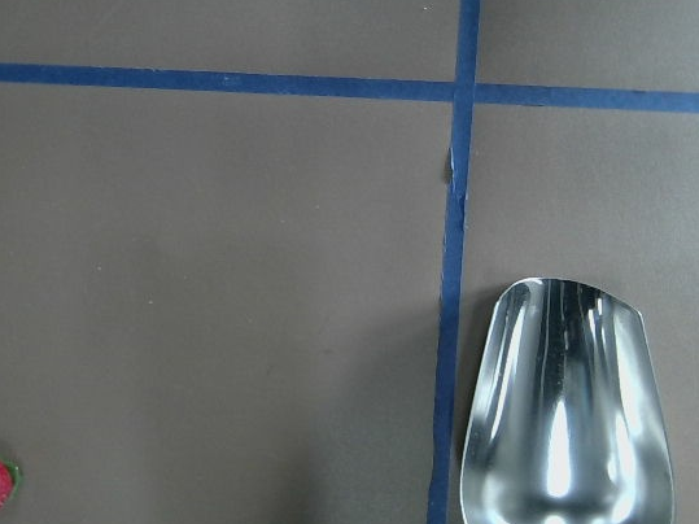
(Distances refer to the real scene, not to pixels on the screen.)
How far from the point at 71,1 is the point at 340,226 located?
0.184m

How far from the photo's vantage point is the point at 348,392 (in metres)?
0.317

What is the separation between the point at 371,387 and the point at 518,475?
0.275 feet

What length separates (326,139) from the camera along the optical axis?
0.311 meters

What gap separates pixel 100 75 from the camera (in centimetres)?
31.1

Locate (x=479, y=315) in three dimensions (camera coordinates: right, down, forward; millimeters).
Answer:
(67, 28, 314)

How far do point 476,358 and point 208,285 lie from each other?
0.146 meters

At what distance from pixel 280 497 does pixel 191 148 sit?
19.1 cm

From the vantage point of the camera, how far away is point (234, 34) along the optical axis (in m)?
0.309

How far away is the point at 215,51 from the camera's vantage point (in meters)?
0.310

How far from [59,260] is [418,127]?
0.665 ft

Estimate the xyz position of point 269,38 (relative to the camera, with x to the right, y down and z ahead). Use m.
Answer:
(-0.042, -0.116, 0.309)

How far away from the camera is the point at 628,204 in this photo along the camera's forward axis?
0.310 m

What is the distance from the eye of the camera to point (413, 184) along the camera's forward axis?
1.022 ft

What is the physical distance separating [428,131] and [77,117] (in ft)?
0.607

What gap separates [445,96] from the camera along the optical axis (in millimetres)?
309

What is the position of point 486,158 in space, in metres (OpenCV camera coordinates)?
(0.070, -0.053, 0.310)

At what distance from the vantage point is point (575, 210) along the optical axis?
1.020ft
